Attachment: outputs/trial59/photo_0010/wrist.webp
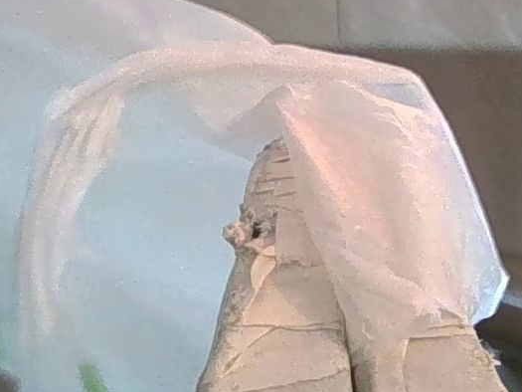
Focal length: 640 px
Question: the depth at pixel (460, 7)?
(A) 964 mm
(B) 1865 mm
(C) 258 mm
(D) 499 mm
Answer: A

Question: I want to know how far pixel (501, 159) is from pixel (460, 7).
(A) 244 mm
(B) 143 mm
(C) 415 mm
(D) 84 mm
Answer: A

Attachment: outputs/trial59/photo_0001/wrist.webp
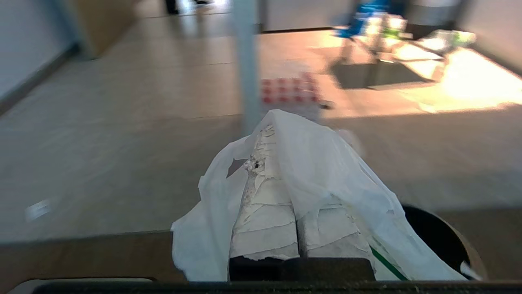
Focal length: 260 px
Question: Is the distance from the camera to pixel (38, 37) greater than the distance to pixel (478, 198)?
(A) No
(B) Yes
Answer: B

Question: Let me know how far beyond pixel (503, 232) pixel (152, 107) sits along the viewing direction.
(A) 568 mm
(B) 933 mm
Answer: A

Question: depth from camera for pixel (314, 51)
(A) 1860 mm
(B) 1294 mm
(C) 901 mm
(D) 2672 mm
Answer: A

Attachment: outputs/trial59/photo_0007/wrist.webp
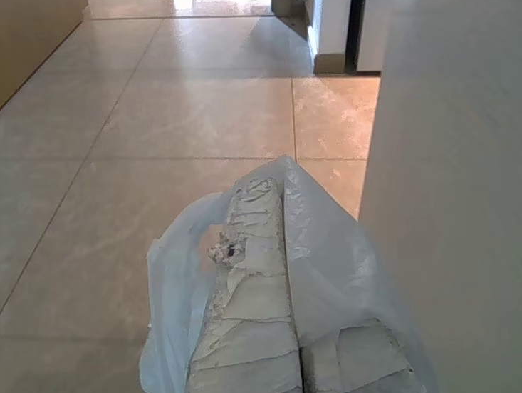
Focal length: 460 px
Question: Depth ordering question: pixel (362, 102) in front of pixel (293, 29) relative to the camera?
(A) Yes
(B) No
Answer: A

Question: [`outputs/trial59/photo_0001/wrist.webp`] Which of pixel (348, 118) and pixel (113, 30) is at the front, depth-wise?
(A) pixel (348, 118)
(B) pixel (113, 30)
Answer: A

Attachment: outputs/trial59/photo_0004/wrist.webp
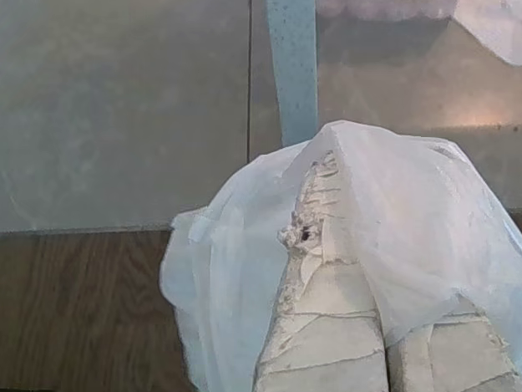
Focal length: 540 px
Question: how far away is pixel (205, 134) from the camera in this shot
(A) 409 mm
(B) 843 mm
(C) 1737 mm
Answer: B

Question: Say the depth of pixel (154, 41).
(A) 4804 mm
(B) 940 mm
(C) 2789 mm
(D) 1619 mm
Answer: B

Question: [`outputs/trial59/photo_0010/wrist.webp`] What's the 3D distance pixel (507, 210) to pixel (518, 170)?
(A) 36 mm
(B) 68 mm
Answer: B

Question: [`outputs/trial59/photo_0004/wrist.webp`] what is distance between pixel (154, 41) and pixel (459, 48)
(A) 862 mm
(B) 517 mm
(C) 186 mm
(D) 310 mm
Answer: B

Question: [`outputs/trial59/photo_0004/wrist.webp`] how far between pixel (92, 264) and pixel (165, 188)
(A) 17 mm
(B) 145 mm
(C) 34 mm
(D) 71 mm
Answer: B

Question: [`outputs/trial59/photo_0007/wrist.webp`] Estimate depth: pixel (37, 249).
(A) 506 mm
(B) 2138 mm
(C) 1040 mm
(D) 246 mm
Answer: C

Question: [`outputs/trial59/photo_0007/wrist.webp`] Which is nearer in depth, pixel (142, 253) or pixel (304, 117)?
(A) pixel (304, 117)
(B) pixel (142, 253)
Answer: B

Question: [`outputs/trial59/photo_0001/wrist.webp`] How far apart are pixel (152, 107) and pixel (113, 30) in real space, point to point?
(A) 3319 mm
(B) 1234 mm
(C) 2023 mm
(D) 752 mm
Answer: B

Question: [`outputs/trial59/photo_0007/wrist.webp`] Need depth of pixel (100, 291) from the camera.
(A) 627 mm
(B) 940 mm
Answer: B

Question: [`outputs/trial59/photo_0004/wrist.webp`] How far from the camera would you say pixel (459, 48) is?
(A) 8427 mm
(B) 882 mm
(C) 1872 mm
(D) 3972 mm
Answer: B

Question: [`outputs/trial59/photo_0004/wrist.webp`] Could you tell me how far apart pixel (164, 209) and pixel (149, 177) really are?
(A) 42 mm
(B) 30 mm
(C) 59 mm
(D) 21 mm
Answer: C

